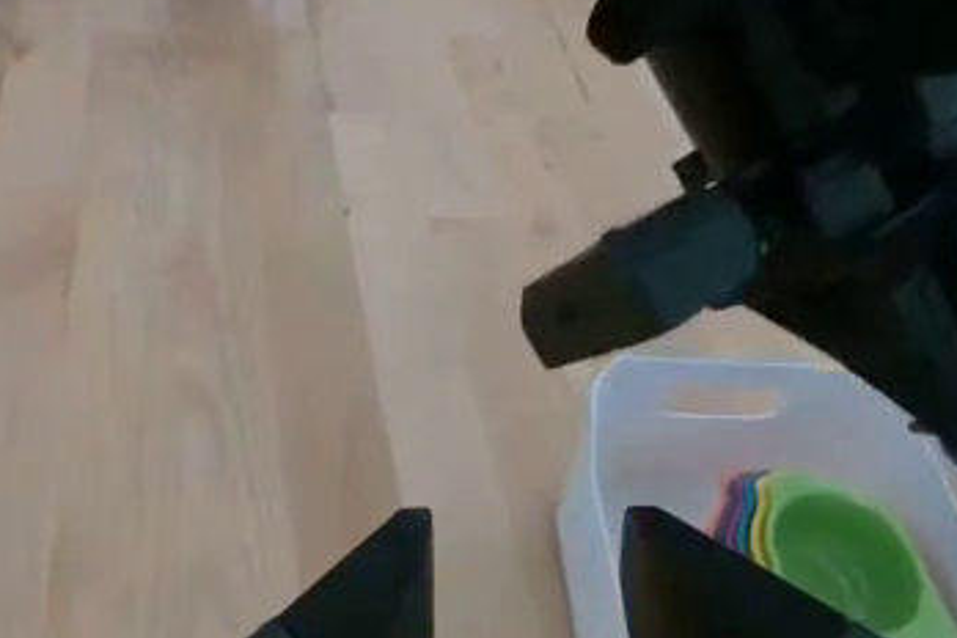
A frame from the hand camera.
**Shift the hand to face the green cup @ (848, 559): how much over and up or down?**
137 mm right / 112 mm down.

**What's the range from the camera to the green cup @ (848, 559)?**
317 mm.

